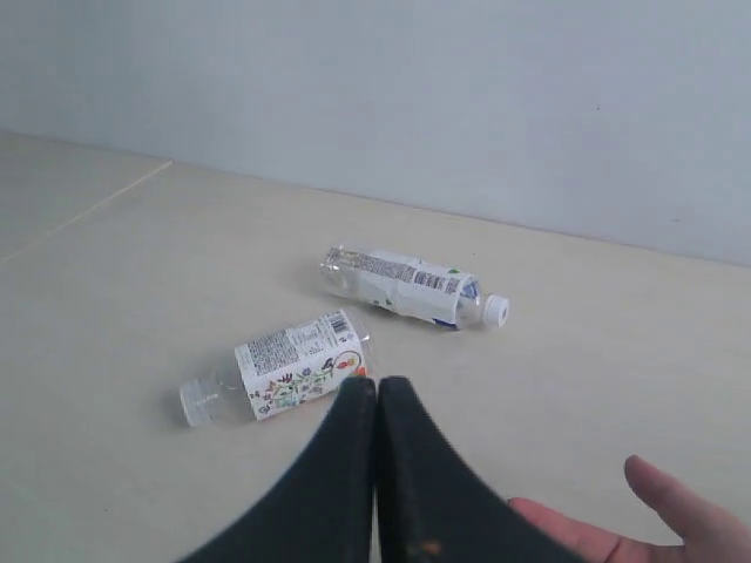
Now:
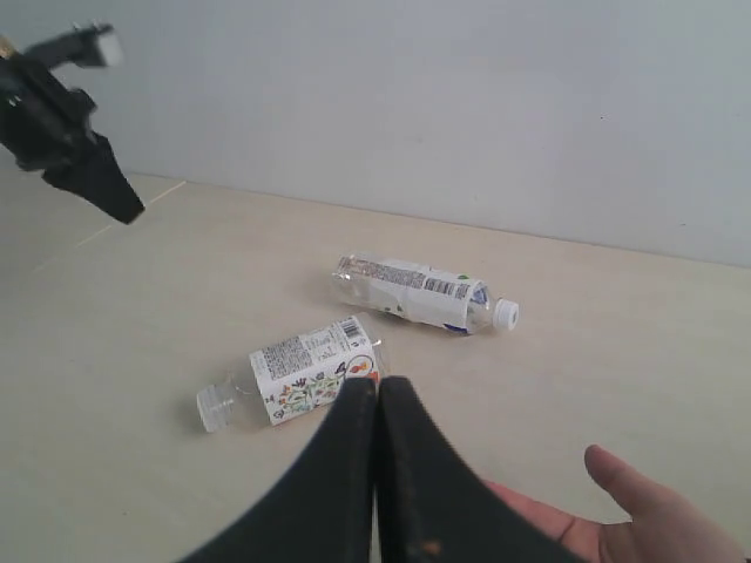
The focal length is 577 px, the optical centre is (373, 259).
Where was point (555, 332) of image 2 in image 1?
[546, 328]
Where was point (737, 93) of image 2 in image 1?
[736, 88]
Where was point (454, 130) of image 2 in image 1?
[447, 119]
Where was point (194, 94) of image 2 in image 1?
[179, 75]
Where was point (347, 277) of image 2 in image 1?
[336, 268]
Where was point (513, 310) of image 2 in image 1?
[503, 306]
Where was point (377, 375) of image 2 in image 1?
[365, 372]
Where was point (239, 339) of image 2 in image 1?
[225, 331]
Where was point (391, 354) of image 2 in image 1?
[379, 350]
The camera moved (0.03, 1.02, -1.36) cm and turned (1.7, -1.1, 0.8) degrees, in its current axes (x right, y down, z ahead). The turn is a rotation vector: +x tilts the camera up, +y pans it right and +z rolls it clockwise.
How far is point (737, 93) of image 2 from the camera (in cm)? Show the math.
Match in image 1: (736, 88)
Lens distortion: small
With the camera's turn undone = (736, 88) rotated by (-1.7, 1.1, -0.8) degrees = (746, 99)
Parallax in x = 746 - 737 = 9 px, too small to triangulate
Estimated depth ≈ 54.9 cm
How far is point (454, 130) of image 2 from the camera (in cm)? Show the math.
Match in image 1: (447, 119)
Lens distortion: small
With the camera's turn undone = (447, 119) rotated by (-1.7, 1.1, -0.8) degrees = (456, 136)
Parallax in y = 136 - 130 = 6 px, too small to triangulate
Estimated depth ≈ 73.2 cm
